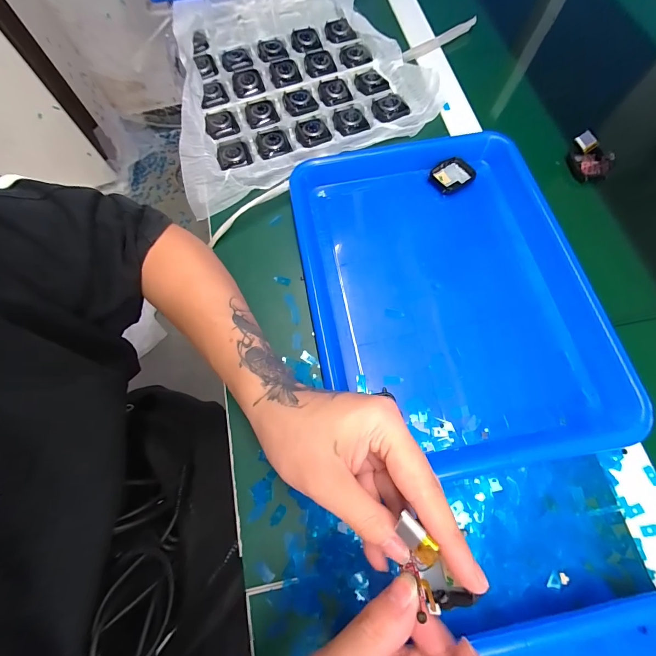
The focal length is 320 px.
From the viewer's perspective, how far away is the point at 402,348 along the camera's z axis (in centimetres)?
30.4

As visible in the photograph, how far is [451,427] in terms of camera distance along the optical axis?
0.277 meters

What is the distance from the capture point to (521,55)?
75.1 centimetres

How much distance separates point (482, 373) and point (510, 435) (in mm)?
56

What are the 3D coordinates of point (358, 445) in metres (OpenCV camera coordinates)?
(0.016, 0.063, 0.173)

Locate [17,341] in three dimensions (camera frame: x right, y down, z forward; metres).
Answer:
(-0.223, 0.010, 0.232)

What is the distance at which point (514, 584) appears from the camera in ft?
0.792

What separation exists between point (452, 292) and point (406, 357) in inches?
3.22

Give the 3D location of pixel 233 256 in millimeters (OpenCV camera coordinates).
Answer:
(-105, -79, 359)

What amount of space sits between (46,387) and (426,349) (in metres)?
0.317

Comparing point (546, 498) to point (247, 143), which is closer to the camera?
point (546, 498)

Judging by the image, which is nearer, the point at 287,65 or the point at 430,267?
the point at 430,267

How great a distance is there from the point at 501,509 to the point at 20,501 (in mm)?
361

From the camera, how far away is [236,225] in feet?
1.154

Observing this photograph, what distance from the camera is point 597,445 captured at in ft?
0.814

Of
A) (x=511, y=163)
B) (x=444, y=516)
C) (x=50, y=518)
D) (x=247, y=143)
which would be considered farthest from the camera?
(x=247, y=143)

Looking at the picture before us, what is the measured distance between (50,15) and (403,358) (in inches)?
63.99

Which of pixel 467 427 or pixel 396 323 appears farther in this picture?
pixel 396 323

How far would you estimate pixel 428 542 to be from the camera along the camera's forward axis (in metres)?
0.148

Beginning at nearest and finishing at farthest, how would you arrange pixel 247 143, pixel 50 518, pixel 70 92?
pixel 50 518 → pixel 247 143 → pixel 70 92

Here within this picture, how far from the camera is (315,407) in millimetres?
187

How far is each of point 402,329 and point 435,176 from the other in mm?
186

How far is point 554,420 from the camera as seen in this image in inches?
10.88
